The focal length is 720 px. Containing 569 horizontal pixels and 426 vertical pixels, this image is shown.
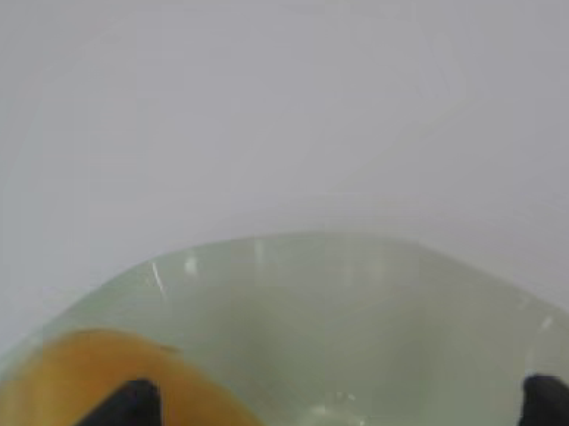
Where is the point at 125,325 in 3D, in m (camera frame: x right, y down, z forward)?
(-0.049, 0.035, 0.228)

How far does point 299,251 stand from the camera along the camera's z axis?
0.24m

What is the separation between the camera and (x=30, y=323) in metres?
0.28

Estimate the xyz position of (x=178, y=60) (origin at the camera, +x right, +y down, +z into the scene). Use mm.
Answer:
(-55, -80, 389)

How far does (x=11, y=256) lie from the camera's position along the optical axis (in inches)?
12.13

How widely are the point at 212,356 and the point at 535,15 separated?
282mm

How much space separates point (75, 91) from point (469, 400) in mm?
253

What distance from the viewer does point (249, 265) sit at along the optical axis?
0.24m

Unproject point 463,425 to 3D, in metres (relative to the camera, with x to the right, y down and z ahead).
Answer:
(0.057, 0.068, 0.227)

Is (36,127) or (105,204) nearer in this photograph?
(105,204)

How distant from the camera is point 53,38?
0.41 metres

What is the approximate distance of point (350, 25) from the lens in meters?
0.40

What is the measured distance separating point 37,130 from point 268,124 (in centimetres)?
11.1

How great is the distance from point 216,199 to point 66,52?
0.14 meters

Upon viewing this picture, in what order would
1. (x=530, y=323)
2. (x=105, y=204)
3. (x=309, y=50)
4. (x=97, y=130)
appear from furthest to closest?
(x=309, y=50), (x=97, y=130), (x=105, y=204), (x=530, y=323)

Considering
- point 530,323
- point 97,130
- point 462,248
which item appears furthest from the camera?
point 97,130

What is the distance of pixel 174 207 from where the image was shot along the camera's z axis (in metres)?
0.32

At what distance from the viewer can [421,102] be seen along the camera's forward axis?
360 millimetres

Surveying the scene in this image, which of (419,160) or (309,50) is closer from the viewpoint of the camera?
(419,160)

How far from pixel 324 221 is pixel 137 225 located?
0.08m

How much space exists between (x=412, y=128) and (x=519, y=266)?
3.60 inches

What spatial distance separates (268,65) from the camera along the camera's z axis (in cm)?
38.4

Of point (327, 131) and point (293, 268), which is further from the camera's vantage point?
point (327, 131)
